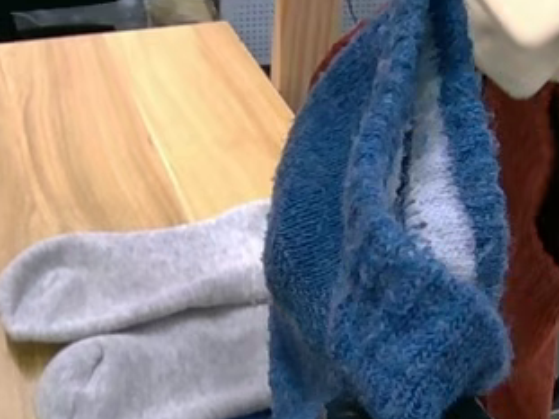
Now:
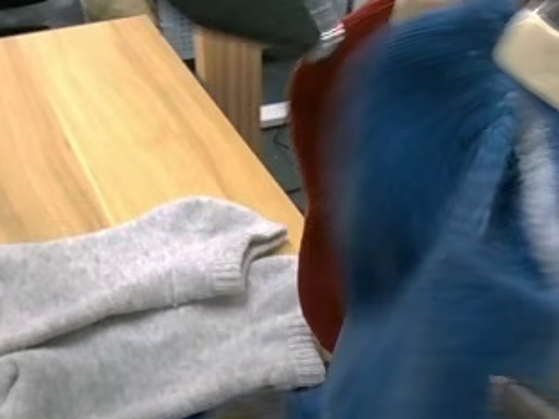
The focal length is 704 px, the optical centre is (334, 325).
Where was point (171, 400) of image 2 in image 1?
[246, 393]
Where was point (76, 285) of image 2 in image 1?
[156, 275]
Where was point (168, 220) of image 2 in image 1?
[245, 220]
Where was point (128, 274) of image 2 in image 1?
[207, 269]
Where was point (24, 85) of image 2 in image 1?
[109, 81]
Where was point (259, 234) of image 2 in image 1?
hidden
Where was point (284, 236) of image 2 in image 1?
hidden
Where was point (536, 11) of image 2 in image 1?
moved
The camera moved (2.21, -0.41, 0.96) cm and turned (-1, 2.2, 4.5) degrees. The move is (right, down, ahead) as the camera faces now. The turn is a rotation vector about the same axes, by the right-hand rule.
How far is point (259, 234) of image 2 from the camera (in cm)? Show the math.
Match in image 1: hidden, so can't triangulate
Depth by eye ≈ 38.3 cm
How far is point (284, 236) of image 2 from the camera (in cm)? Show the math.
Match in image 1: hidden, so can't triangulate
Depth by eye ≈ 39.3 cm
